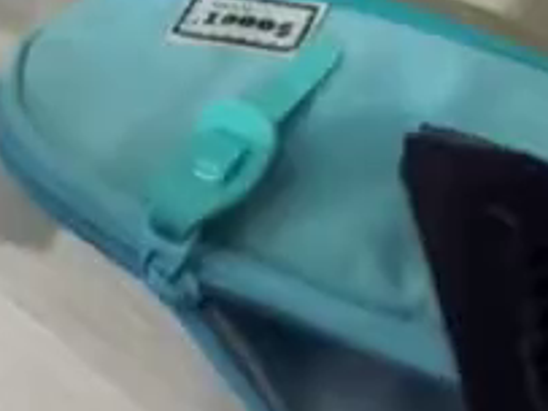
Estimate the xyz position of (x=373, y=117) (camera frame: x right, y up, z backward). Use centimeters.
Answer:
(2.2, 2.0, -22.7)

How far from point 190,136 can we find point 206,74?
27 mm

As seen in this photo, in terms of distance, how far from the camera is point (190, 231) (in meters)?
0.182

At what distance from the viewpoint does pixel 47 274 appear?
0.331 meters

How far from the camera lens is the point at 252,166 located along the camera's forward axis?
0.195 metres

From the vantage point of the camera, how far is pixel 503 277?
147 millimetres

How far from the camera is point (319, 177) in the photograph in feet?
0.704

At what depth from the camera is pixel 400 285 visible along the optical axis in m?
0.205

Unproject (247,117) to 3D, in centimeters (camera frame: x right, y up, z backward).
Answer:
(-0.6, 1.8, -20.6)

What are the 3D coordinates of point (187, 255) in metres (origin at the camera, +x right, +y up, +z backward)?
(-0.016, -0.009, -0.182)

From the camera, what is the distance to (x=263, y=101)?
221 millimetres

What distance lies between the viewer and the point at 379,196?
0.212m

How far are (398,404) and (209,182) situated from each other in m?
0.057

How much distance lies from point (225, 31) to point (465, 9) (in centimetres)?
6.5

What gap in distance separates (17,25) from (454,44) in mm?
143

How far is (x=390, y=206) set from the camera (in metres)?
0.211

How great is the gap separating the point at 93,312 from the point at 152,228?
0.497 ft

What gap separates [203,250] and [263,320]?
0.019 m
